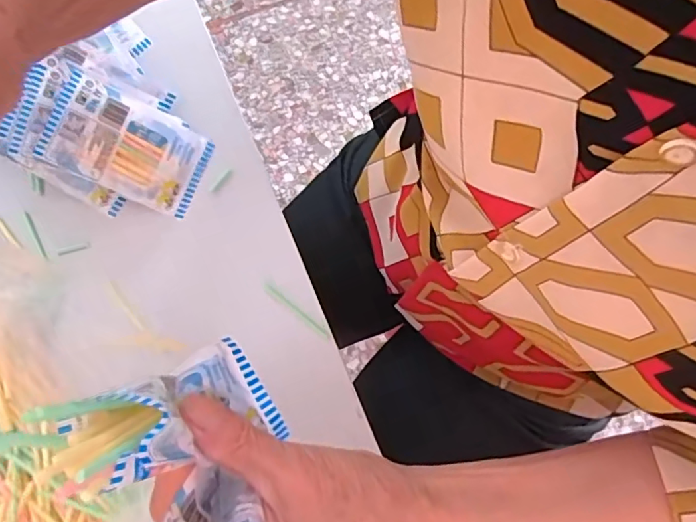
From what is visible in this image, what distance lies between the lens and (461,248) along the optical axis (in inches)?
12.12

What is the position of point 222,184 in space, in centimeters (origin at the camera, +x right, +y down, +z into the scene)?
(-9.4, -5.8, 40.0)

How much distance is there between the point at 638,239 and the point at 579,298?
0.043 m

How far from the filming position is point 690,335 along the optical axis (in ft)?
0.708

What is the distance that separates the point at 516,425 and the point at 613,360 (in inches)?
10.57

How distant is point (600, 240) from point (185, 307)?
0.270m

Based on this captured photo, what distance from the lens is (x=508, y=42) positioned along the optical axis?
227 mm

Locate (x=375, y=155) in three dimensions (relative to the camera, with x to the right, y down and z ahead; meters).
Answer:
(0.024, -0.094, 0.471)

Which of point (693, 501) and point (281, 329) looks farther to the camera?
point (281, 329)

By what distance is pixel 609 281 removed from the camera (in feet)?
0.776

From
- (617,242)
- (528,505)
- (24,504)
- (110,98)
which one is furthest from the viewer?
(110,98)

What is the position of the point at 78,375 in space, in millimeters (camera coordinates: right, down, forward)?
(-172, 73, 343)

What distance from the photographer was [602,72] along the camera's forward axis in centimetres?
20.3

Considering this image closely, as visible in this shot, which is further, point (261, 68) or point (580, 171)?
point (261, 68)

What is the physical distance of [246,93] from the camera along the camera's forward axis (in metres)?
1.185

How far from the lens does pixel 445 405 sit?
1.682ft

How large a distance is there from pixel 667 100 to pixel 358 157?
0.372 m

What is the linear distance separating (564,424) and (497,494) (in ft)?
0.843

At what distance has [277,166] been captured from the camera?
1138 mm

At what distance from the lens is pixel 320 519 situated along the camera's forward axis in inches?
8.86

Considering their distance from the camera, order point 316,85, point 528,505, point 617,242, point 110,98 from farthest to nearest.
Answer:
point 316,85 > point 110,98 > point 528,505 > point 617,242

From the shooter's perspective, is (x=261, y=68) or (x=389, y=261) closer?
(x=389, y=261)

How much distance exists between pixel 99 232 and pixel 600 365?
0.338 metres
